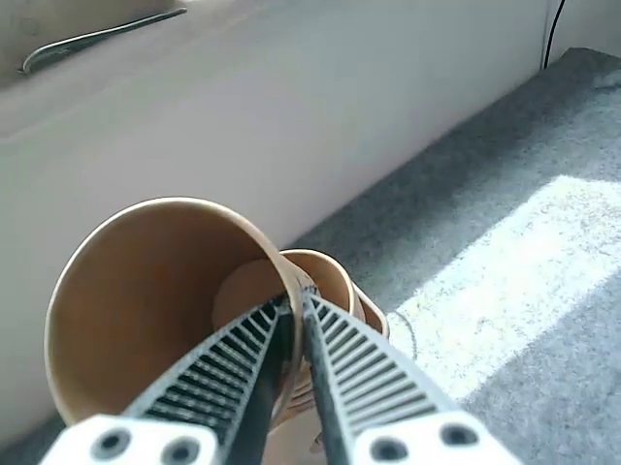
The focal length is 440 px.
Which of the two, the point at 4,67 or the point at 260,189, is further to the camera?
the point at 260,189

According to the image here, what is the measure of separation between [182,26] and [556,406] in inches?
14.45

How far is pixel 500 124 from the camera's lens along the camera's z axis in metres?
0.540

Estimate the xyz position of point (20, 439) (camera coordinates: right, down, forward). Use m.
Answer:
(-0.277, 0.200, 0.418)

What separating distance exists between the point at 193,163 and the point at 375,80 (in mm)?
209

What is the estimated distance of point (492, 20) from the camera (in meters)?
0.514

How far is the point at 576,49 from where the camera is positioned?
608 mm

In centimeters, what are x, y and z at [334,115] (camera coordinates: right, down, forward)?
(2.5, -11.9, 45.2)

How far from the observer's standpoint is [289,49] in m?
0.389

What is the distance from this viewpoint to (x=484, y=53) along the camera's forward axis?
53.3 cm

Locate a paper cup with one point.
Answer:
(147, 310)

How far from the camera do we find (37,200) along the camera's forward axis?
33.1cm

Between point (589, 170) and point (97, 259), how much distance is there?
1.517 ft

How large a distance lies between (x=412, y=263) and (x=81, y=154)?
0.302m

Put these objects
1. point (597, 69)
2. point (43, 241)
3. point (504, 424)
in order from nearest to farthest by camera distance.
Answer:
1. point (504, 424)
2. point (43, 241)
3. point (597, 69)

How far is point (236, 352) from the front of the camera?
10.2 centimetres

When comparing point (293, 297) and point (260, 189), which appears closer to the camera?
point (293, 297)

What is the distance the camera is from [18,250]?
342 millimetres
